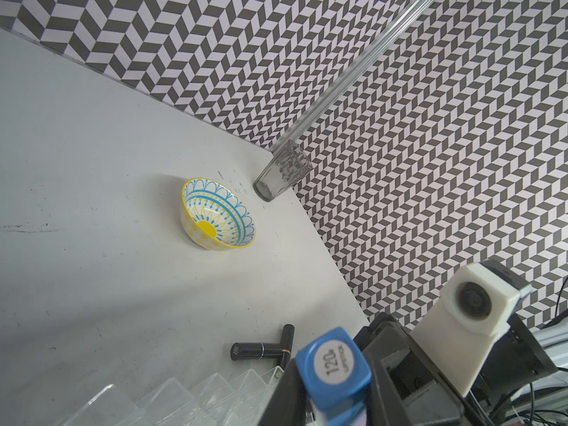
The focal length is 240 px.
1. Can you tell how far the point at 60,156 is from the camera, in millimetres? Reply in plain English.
Maybe 340 mm.
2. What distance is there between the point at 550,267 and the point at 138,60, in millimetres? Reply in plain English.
Somewhere around 974 mm.
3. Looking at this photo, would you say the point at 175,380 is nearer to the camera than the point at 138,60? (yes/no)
yes
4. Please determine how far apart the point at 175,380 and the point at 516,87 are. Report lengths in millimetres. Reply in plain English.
Somewhere around 872 mm.
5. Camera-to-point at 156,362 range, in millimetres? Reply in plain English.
The camera is 266 mm from the point at 156,362.
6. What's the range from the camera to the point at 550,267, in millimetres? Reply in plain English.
Depth: 472 mm.
